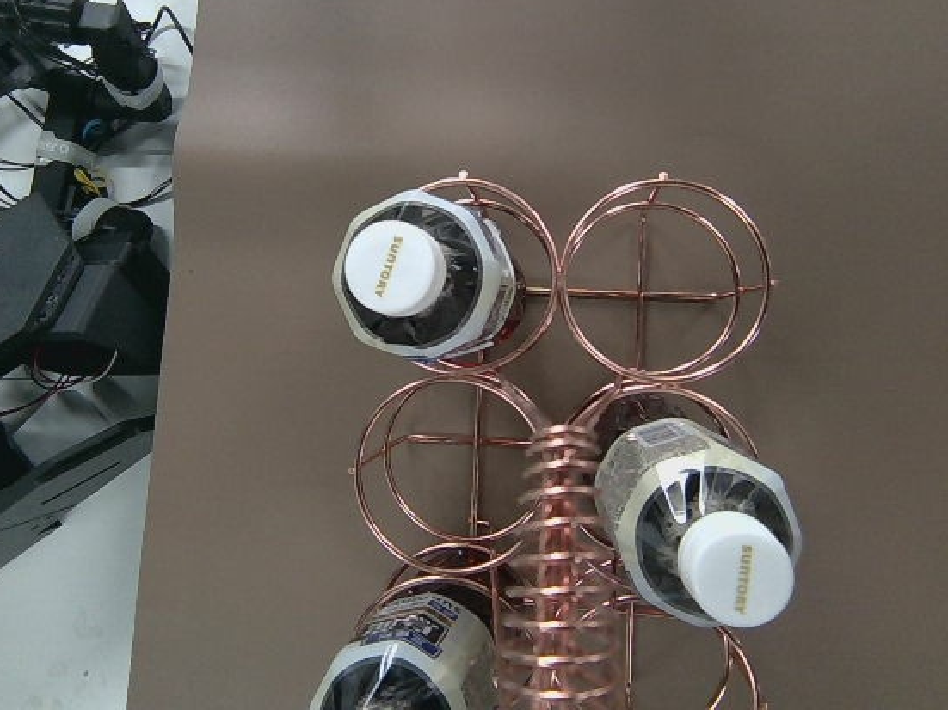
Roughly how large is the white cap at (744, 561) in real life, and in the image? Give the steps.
Physical size ≈ 2.9 cm
Edge pixels: (695, 600), (775, 537)
Apparent size = √((775 - 695)² + (600 - 537)²) = 102 px
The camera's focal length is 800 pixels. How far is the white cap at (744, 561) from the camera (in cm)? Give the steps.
Distance = focal length · physical size / apparent size = 800 · 2.9 / 102 = 22.7 cm
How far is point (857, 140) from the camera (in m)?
0.435
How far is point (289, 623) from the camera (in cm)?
47.0
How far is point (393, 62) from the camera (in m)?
0.477
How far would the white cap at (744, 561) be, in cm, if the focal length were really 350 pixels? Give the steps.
Distance = focal length · physical size / apparent size = 350 · 2.9 / 102 = 10.0 cm
